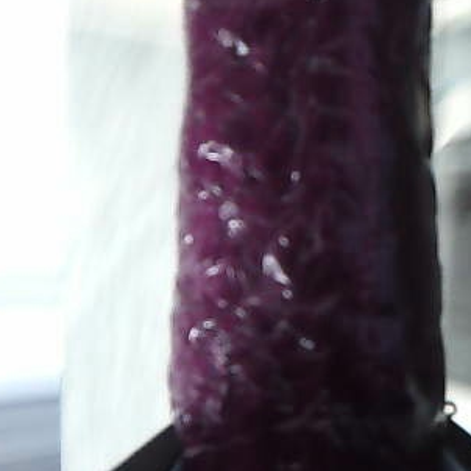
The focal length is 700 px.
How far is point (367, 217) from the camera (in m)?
0.10
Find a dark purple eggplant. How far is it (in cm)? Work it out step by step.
Location: (308, 371)
Opposite edges: (177, 284), (439, 284)
Size in the image = 439 − 177 = 262 px
Actual size ≈ 3.9 cm
Depth = focal length × actual size ÷ size in the image = 700 × 3.9 ÷ 262 = 10.4 cm
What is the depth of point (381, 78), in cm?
9.7
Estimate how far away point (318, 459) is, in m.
0.10
